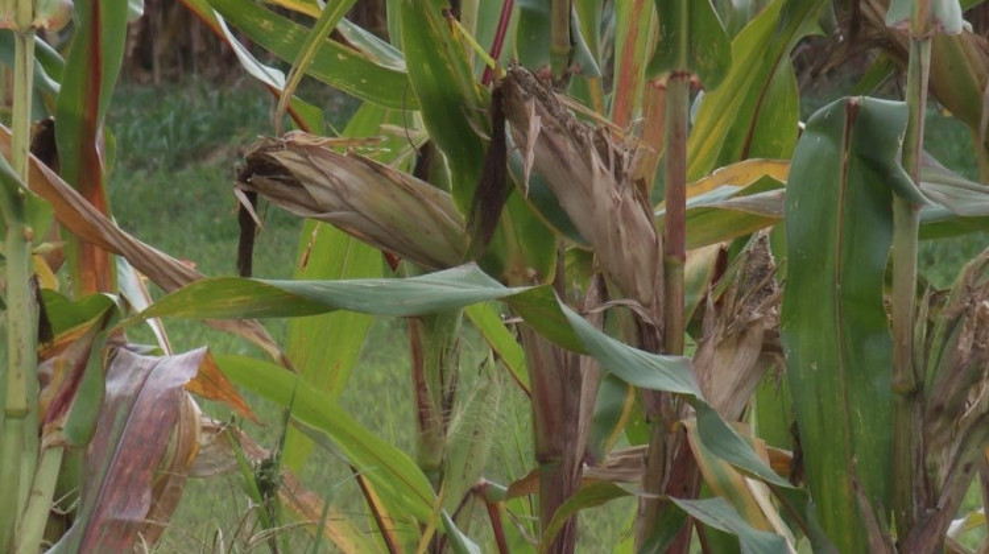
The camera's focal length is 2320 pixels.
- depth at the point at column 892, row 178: 1.81 m
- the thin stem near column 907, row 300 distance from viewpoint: 1.84 m
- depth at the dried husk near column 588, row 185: 1.86 m
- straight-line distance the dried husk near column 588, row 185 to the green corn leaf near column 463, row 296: 0.16 m
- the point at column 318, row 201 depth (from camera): 1.91 m
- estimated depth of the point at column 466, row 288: 1.79 m
